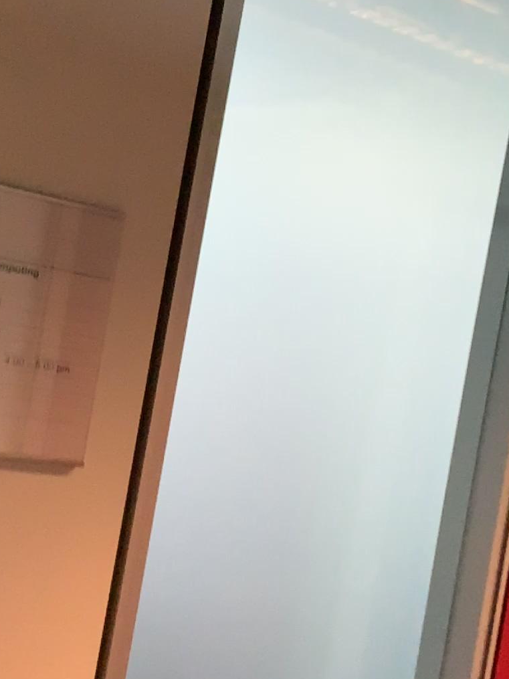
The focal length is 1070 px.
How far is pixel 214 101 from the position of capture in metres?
0.93

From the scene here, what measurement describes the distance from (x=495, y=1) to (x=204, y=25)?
0.47 meters

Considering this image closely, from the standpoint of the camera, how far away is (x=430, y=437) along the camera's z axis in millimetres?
1213

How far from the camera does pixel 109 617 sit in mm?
894

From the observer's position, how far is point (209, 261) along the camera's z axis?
2445 mm

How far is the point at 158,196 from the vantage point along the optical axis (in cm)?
91

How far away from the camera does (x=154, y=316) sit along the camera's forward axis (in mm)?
917

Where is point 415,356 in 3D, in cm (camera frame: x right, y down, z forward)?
(18, 2, 122)

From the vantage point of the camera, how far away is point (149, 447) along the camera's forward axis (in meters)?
0.93

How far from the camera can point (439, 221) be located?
1.24 metres

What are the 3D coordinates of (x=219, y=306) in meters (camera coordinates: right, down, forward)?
(-0.08, -0.08, 2.48)

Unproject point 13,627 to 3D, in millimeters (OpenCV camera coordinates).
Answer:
(-196, 235, 864)

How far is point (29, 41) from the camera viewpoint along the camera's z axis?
0.83 meters

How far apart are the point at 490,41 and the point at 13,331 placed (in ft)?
2.30
